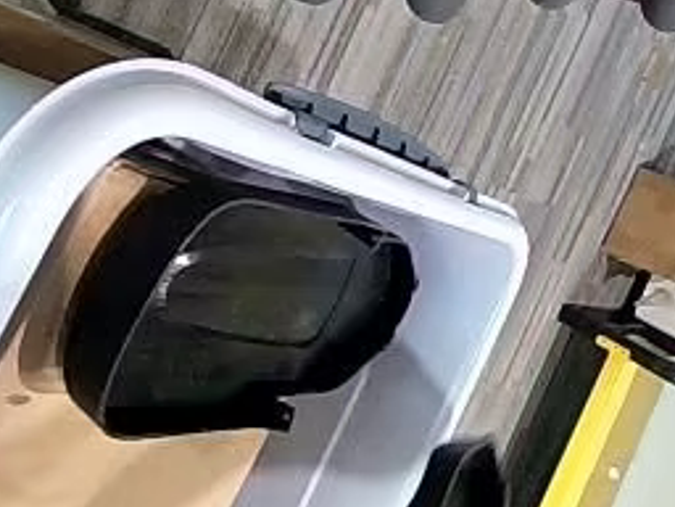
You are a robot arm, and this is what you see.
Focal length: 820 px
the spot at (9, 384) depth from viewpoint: 42.9 centimeters
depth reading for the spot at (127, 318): 42.5 centimeters
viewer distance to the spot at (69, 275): 42.7 centimeters
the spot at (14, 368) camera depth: 42.6 centimeters
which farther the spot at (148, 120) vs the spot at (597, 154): the spot at (597, 154)
